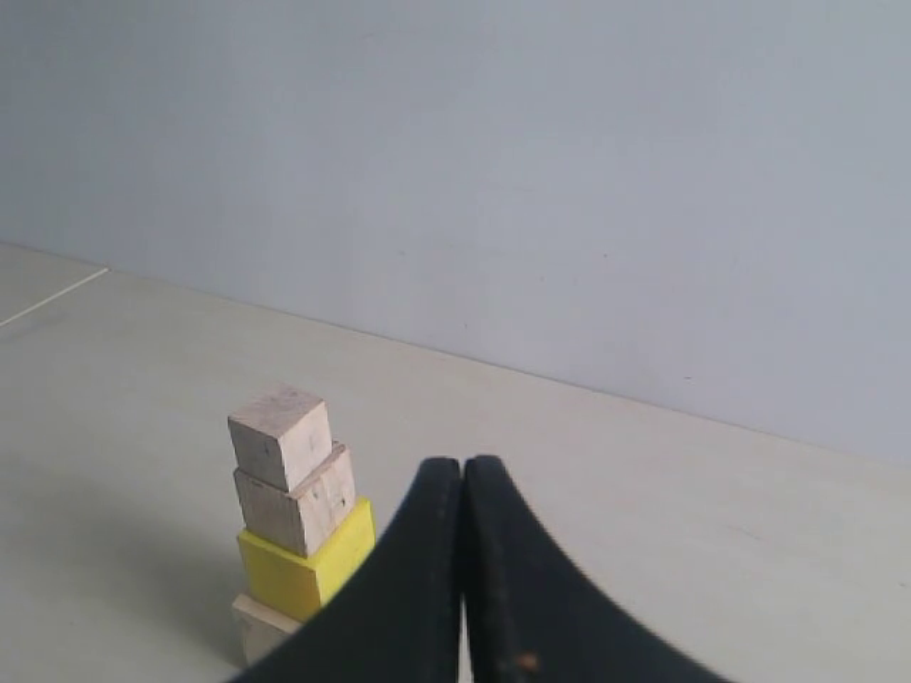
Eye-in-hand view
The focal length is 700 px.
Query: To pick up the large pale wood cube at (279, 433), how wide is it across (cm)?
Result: 6 centimetres
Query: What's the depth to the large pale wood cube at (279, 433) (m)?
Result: Estimated at 0.38 metres.
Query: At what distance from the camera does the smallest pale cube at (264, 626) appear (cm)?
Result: That's 45 centimetres.
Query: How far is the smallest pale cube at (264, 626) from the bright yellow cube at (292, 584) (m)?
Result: About 0.05 metres.
